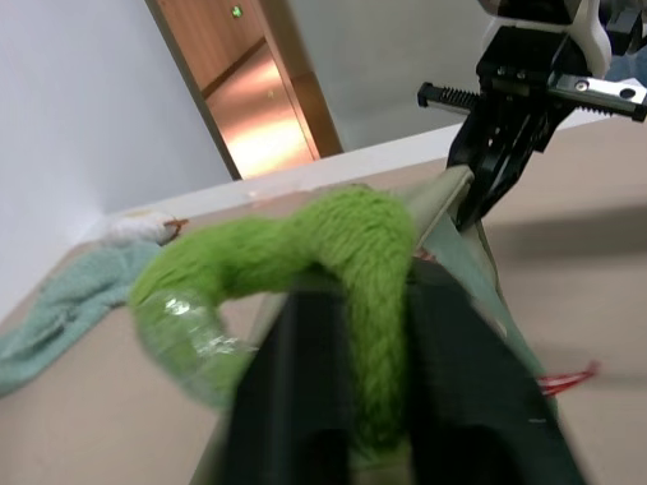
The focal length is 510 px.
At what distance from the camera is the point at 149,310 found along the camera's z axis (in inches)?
4.17

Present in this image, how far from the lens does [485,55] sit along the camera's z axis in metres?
0.246

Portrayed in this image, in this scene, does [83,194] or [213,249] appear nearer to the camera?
[213,249]

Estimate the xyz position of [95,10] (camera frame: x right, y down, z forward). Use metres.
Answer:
(-0.398, -0.405, 0.869)

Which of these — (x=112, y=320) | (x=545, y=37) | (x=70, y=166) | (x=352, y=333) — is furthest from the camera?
(x=70, y=166)

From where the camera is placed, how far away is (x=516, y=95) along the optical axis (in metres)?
0.244

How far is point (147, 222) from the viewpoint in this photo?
60.6 centimetres

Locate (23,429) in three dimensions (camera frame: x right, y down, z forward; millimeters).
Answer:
(-256, 160, 422)

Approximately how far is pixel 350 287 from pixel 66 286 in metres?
0.539

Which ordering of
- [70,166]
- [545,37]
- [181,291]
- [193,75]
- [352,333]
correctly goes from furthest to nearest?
1. [193,75]
2. [70,166]
3. [545,37]
4. [181,291]
5. [352,333]

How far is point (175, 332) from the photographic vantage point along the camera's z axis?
10.5 centimetres

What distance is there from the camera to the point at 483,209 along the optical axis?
24.1 centimetres

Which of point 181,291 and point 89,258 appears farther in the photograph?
point 89,258

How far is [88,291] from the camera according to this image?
53.8cm

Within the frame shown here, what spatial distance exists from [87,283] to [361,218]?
525mm

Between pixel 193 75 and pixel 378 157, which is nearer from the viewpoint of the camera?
pixel 378 157

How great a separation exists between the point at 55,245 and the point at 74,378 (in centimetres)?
32.2

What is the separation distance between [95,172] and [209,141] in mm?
375

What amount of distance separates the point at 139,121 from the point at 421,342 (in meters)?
0.956

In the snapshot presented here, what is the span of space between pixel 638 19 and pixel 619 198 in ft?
0.505

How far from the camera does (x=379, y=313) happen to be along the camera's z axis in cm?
7.4

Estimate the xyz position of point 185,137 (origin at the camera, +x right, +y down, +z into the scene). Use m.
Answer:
(-0.287, -0.221, 1.050)

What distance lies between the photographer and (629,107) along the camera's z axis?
220 millimetres
